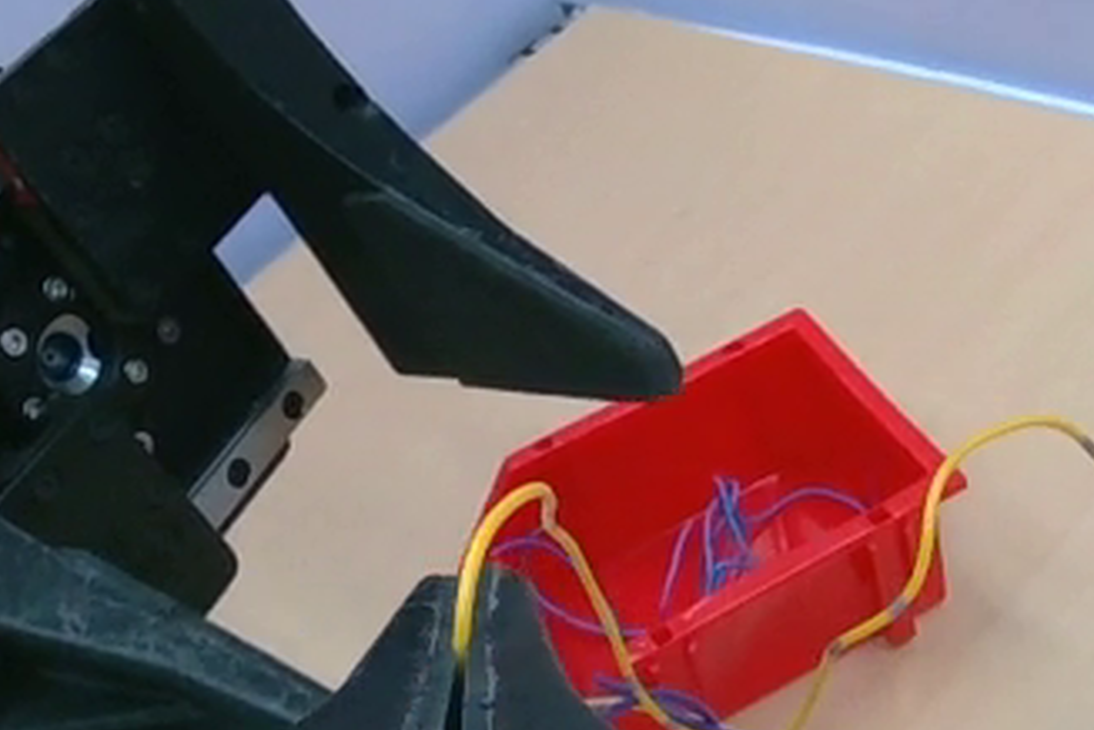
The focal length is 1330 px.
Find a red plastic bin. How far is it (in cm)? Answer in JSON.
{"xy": [774, 413], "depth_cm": 56.9}
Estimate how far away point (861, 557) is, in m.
0.47
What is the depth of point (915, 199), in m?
0.70
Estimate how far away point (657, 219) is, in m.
0.75
